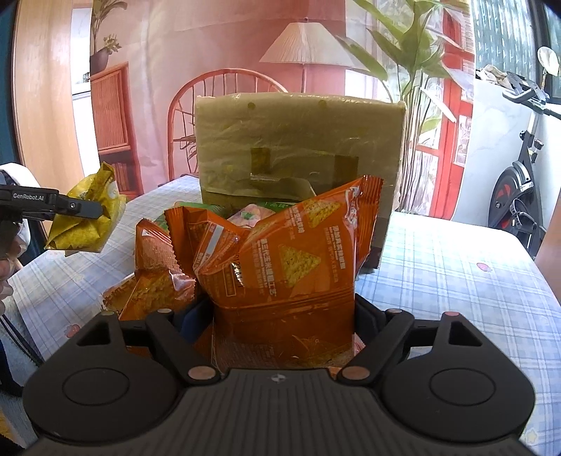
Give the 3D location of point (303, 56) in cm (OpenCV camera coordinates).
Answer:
(6.3, -45.4, 55.7)

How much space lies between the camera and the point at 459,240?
40.4 centimetres

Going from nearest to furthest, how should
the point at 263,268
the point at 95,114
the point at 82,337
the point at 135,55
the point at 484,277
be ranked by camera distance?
the point at 82,337 → the point at 263,268 → the point at 484,277 → the point at 135,55 → the point at 95,114

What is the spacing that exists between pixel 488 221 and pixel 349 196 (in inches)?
63.68

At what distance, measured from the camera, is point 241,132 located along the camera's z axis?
327 mm

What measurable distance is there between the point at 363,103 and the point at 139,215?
1.573 feet

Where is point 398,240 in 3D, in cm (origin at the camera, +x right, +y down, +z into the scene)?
(20.4, 1.2, 41.1)

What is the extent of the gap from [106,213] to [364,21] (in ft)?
2.304

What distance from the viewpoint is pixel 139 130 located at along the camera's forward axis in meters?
0.712

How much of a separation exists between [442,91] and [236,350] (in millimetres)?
763

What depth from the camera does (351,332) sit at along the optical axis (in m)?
0.106

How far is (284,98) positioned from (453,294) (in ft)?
1.087

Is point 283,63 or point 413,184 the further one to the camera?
point 413,184

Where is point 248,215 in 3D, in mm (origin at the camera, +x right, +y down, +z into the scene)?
(-29, -18, 253)

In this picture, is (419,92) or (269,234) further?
(419,92)

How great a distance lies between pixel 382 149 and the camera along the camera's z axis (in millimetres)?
266

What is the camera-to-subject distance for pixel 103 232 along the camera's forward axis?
0.240m

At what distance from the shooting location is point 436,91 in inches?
20.93

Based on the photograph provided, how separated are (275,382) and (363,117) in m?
0.277

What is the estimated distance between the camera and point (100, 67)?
60.1cm

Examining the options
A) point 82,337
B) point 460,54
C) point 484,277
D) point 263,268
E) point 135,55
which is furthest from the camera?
point 135,55

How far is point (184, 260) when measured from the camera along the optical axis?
130 mm

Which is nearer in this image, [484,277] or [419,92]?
[484,277]
